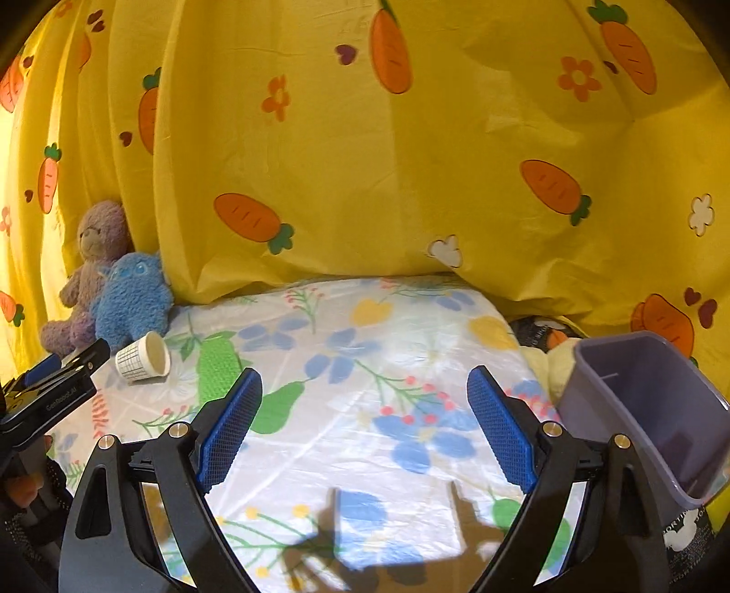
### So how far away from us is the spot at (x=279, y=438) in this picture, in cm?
~25 centimeters.

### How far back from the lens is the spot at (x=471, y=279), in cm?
~45 centimeters.

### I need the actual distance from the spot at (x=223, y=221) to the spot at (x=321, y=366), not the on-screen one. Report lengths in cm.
~33 centimeters.

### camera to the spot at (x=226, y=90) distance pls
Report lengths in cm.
~35 centimeters.

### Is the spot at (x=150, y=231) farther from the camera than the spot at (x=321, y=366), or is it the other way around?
The spot at (x=150, y=231).

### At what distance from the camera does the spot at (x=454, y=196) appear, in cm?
~38 centimeters.

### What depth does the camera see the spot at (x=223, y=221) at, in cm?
~46 centimeters.

